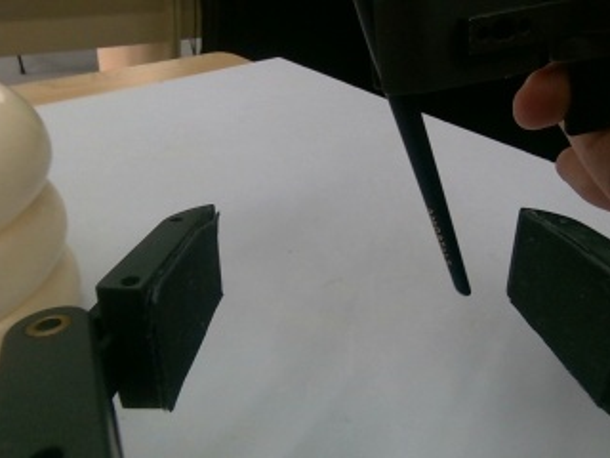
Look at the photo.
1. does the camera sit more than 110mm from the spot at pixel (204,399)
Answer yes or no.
yes
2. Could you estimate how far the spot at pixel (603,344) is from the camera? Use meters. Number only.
0.072
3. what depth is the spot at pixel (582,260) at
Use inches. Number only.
3.0
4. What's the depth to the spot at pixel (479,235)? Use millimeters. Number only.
302
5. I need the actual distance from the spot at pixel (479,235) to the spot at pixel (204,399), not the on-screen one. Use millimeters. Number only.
223
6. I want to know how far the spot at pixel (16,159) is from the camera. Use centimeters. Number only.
13.2
